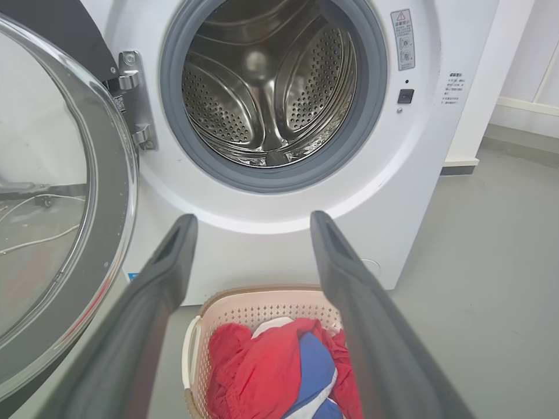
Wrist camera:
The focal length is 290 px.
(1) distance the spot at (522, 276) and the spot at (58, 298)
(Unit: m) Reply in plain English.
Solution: ~1.028 meters
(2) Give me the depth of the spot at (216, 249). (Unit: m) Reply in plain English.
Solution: It's about 0.551 meters away.
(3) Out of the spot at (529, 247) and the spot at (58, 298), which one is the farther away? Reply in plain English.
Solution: The spot at (529, 247) is the farther one.
